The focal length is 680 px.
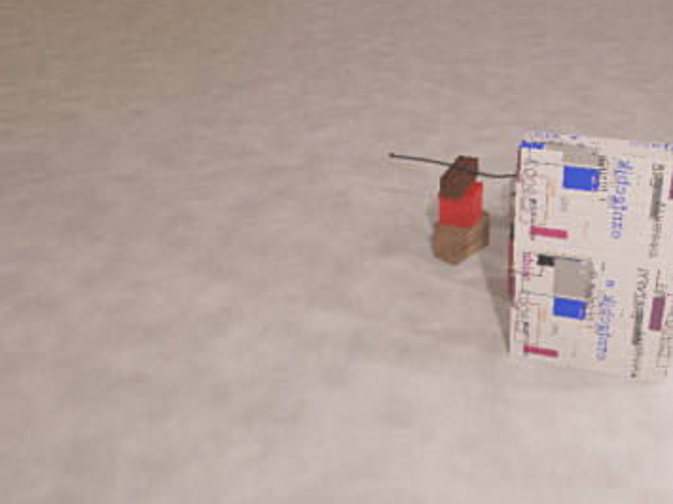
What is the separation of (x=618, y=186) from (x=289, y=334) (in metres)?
0.476

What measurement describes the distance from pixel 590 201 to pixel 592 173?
0.112 ft

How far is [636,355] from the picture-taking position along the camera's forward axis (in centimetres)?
77.7

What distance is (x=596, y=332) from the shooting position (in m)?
0.784

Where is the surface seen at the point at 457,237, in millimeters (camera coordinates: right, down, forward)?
(184, -21, 1020)

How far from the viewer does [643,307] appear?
2.432 feet

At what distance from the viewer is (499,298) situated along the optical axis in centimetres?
96.0

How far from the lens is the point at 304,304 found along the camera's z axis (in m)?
0.996

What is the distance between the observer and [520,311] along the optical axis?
31.99 inches

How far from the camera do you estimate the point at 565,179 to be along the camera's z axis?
70.0 cm

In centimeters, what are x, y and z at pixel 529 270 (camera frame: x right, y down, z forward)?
(22.6, 2.2, 77.7)

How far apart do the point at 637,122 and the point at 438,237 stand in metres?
0.750

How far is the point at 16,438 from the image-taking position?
83.5cm

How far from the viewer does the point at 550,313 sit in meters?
0.796

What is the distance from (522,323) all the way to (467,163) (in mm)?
294

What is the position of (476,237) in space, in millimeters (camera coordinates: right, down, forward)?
(221, -21, 1054)
